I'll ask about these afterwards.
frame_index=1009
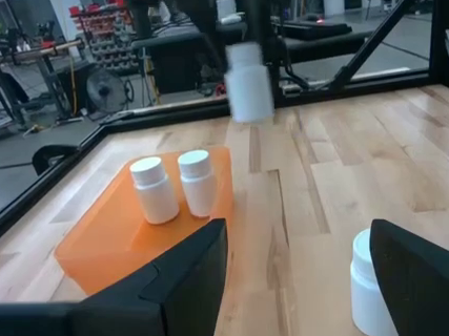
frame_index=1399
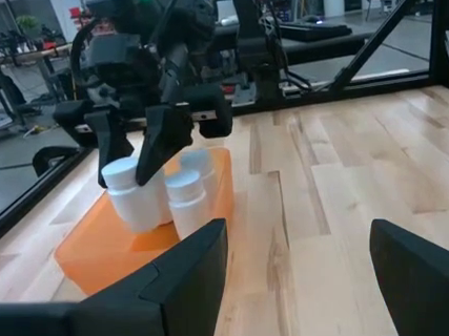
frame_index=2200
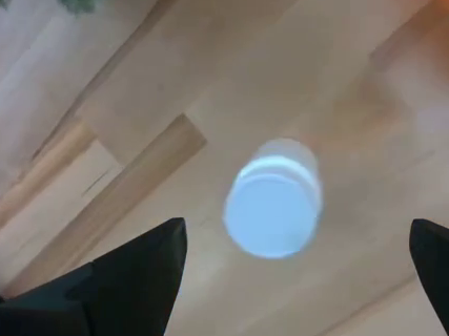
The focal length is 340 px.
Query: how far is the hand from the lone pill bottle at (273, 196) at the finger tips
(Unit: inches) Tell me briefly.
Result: approx 1.0 inches
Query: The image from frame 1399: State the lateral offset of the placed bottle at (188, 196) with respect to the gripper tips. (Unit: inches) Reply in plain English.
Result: 3.5 inches left to line up with the placed bottle at (188, 196).
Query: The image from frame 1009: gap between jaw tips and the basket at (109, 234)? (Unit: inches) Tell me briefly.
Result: Looks like 11.2 inches.
